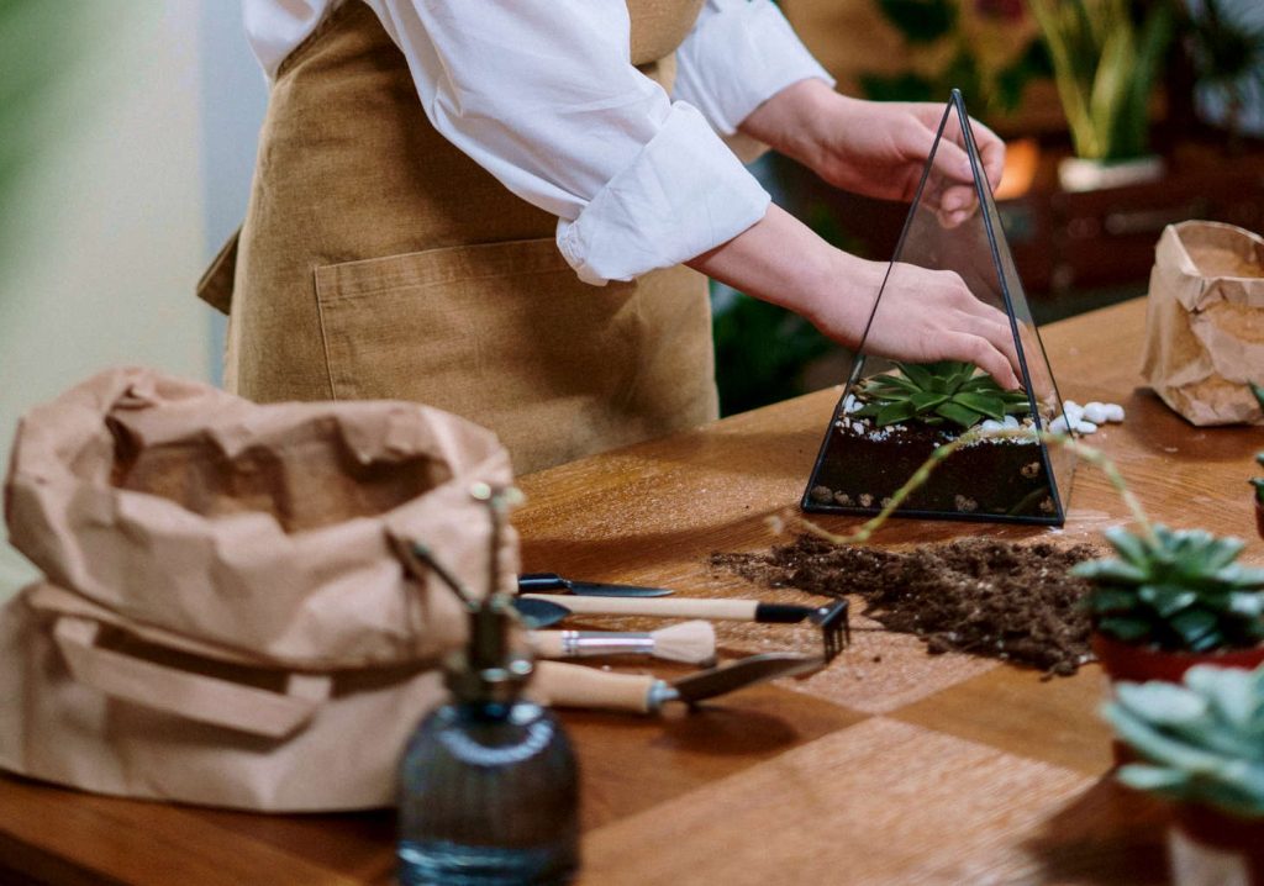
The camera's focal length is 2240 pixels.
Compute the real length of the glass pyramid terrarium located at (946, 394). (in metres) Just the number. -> 0.28
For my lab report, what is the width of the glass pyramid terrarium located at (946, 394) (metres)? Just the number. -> 0.14
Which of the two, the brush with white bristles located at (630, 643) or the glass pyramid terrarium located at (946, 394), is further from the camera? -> glass pyramid terrarium
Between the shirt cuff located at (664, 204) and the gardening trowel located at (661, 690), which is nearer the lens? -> gardening trowel
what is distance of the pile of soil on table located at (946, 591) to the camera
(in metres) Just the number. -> 1.31
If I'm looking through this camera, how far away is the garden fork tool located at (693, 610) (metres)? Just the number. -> 1.24
